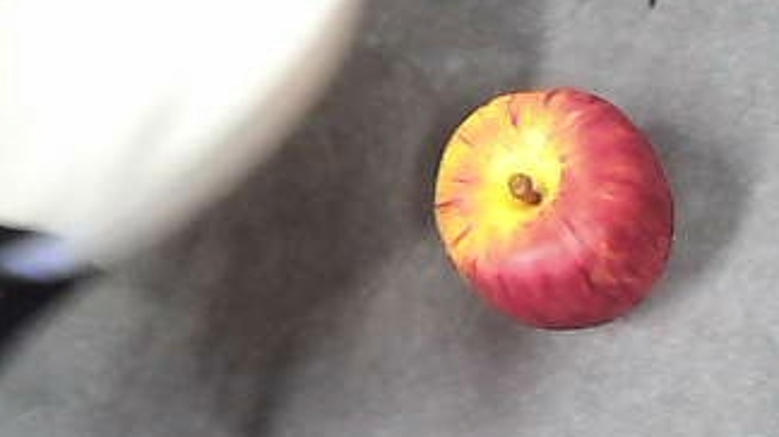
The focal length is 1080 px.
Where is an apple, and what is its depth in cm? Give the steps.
Location: (556, 217)
Edges: (555, 90), (555, 327)
Size in pixels = 327 − 90 = 237 px
Real size ≈ 6.9 cm
Distance from the camera = focal length × real size ÷ size in pixels = 1080 × 6.9 ÷ 237 = 31.4 cm
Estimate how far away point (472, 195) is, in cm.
31.4
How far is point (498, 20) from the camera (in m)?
0.408
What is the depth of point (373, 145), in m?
0.408
